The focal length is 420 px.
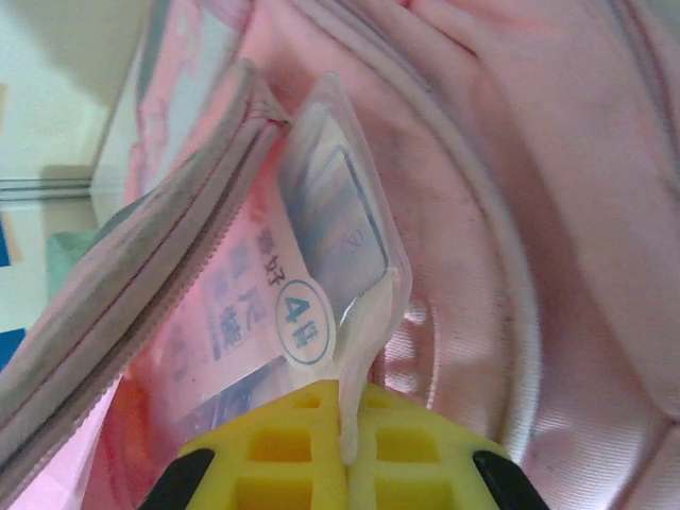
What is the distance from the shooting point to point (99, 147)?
672 mm

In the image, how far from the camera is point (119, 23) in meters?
0.48

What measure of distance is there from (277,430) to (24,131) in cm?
72.2

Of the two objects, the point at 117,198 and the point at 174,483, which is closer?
the point at 174,483

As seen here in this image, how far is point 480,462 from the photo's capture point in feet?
0.20

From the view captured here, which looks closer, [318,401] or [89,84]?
[318,401]

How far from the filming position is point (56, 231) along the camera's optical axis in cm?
73.8

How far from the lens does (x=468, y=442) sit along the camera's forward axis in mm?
66

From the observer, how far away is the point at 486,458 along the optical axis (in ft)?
0.20

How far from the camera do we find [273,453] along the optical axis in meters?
0.07

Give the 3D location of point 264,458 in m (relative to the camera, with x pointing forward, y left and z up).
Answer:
(0.071, 0.013, -0.035)

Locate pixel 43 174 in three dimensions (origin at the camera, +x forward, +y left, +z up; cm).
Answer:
(71.2, 50.8, 13.8)

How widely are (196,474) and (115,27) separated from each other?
22.58 inches

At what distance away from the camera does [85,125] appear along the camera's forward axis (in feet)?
2.07

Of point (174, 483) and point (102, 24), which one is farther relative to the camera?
point (102, 24)

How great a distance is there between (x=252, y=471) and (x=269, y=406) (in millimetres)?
19
